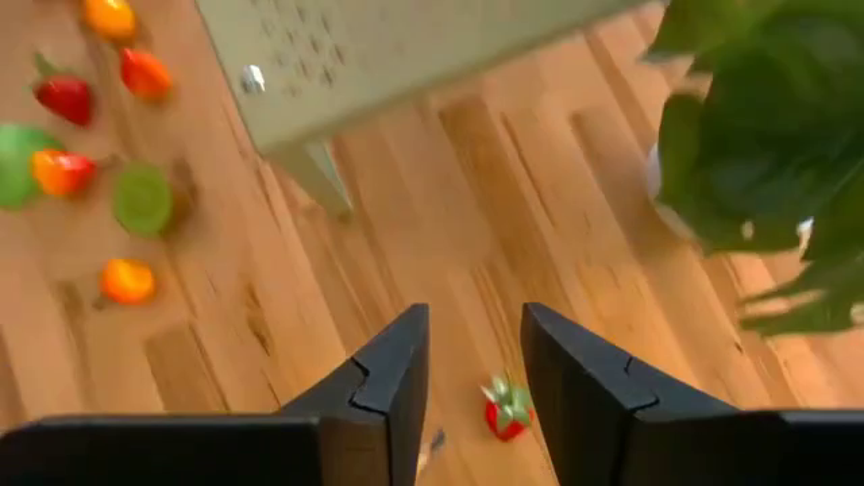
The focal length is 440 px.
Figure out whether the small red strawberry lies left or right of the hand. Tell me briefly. From what I can see, right.
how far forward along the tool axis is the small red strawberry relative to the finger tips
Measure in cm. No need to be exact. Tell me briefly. Something like 15cm.
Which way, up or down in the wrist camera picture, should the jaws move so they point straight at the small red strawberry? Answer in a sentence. Go down to aim at the small red strawberry.
